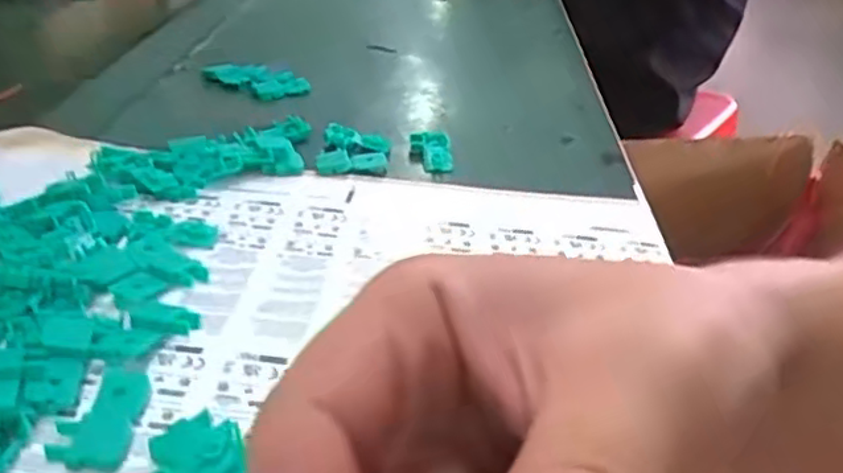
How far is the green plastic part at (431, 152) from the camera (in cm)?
50.1
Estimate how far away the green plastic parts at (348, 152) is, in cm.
49.5
